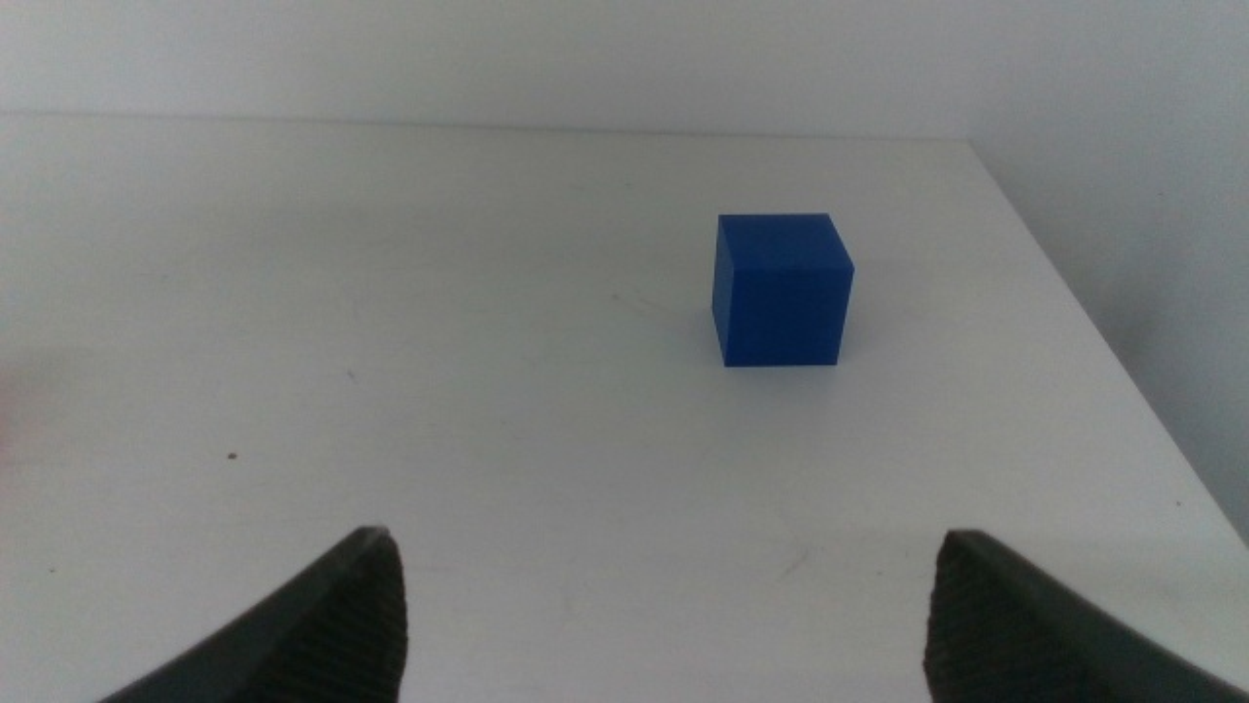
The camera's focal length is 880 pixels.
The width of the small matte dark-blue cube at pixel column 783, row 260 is 2 inches.
